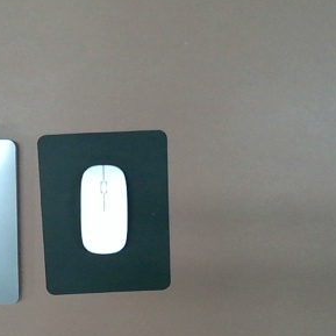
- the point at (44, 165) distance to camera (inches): 22
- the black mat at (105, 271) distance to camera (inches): 23
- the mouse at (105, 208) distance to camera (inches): 22
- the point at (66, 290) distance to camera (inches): 22
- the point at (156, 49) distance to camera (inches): 23
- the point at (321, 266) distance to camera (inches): 25
